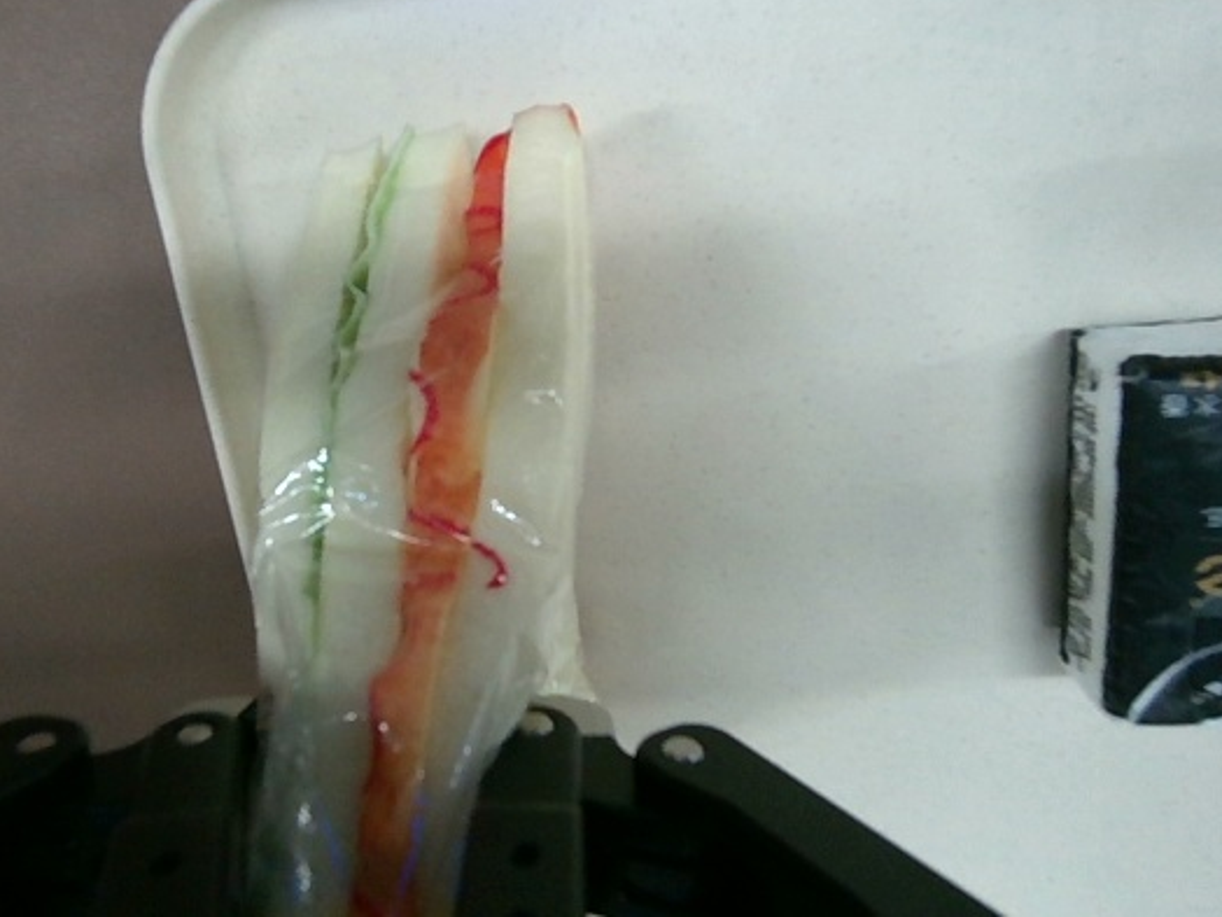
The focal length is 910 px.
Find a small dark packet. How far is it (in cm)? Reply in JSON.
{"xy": [1162, 635], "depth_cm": 17.1}
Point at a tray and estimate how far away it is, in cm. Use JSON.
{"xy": [919, 101], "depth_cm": 17.5}
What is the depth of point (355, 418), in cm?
14.2
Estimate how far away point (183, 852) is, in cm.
8.7
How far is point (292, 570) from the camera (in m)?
0.133
